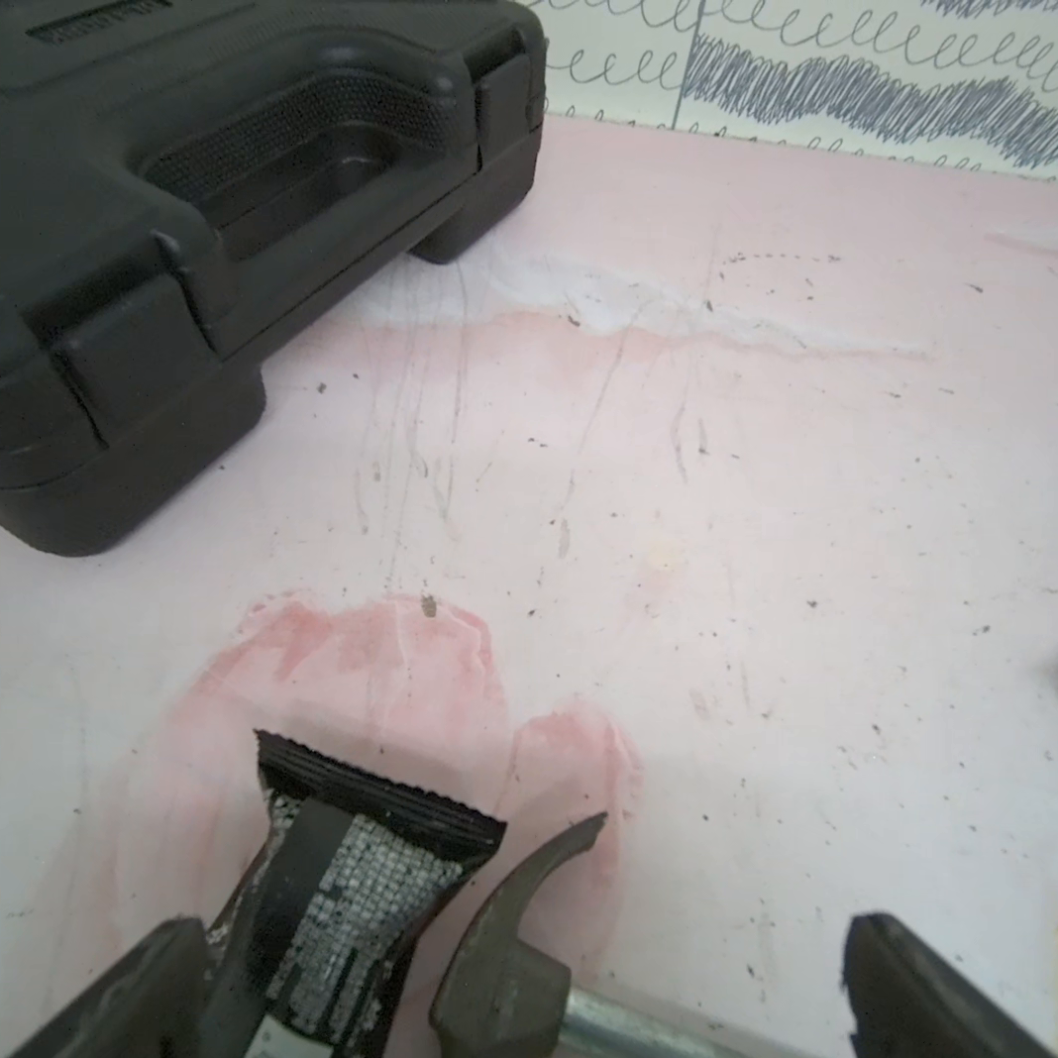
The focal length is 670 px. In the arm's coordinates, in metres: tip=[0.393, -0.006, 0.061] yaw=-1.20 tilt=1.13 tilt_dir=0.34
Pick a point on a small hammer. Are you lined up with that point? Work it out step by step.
Small hammer: pixel (493, 1018)
Where the gripper would land if lowered straight down: (515, 990)
Error right in the image ≈ -0.004 m
Error up in the image ≈ -0.004 m
Image right, in the arm's axes = (cos(yaw), sin(yaw)) = (cos(-1.20), sin(-1.20)) = (0.362, -0.932)
Image up, in the arm's axes = (-sin(yaw), cos(yaw)) = (0.932, 0.362)
Move = error right × image right + error up × image up = -0.004 × (0.362, -0.932) + (-0.004) × (0.932, 0.362) = (-0.005, 0.002) m
Goal = tip + move = (0.393, -0.006) + (-0.005, 0.002) = (0.388, -0.004) m
Length of the move = √((-0.005)² + 0.002²) = 0.005 m
Lined up (within 0.02 m)? 0.005 < 0.02, so yes
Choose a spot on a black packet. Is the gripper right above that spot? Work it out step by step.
Black packet: pixel (330, 927)
Where the gripper would land if lowered straight down: (515, 990)
Error right in the image ≈ -0.033 m
Error up in the image ≈ 0.009 m
Image right, in the arm's axes = (cos(yaw), sin(yaw)) = (cos(-1.20), sin(-1.20)) = (0.362, -0.932)
Image up, in the arm's axes = (-sin(yaw), cos(yaw)) = (0.932, 0.362)
Move = error right × image right + error up × image up = -0.033 × (0.362, -0.932) + 0.009 × (0.932, 0.362) = (-0.004, 0.034) m
Goal = tip + move = (0.393, -0.006) + (-0.004, 0.034) = (0.389, 0.028) m
Length of the move = √((-0.004)² + 0.034²) = 0.034 m
Lined up (within 0.02 m)? 0.034 ≥ 0.02, so no
